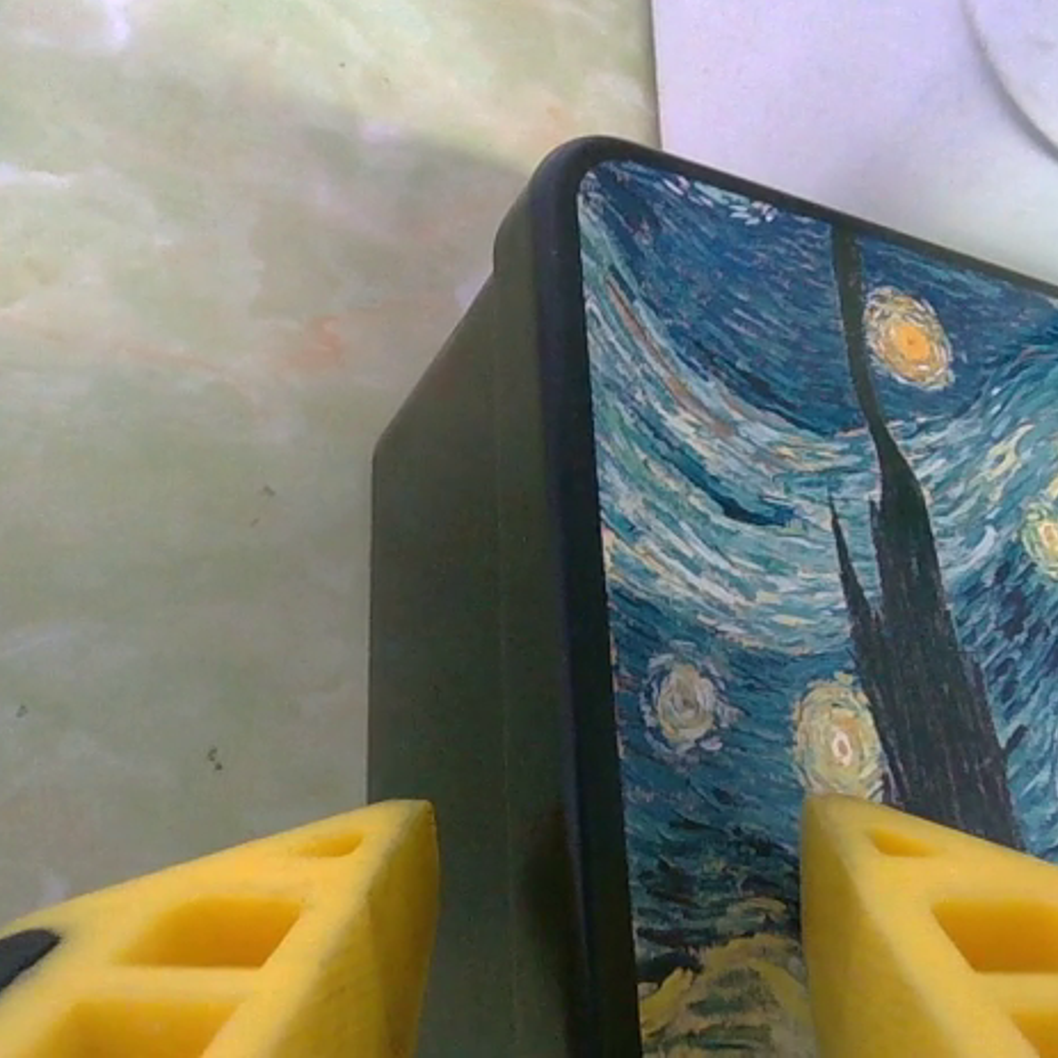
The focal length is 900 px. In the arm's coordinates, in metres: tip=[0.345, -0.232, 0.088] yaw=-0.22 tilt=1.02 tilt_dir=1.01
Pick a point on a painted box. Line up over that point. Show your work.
Painted box: pixel (775, 503)
Going straight down, the gripper lands at: (611, 789)
Error right in the image ≈ 0.016 m
Error up in the image ≈ 0.033 m
Image right, in the arm's axes = (cos(yaw), sin(yaw)) = (cos(-0.22), sin(-0.22)) = (0.976, -0.218)
Image up, in the arm's axes = (-sin(yaw), cos(yaw)) = (0.218, 0.976)
Move = error right × image right + error up × image up = 0.016 × (0.976, -0.218) + 0.033 × (0.218, 0.976) = (0.023, 0.029) m
New position = tip + move = (0.345, -0.232) + (0.023, 0.029) = (0.368, -0.203) m
Distance to move = √(0.023² + 0.029²) = 0.037 m
Lined up before the move (within 0.02 m)? 0.037 ≥ 0.02, so no
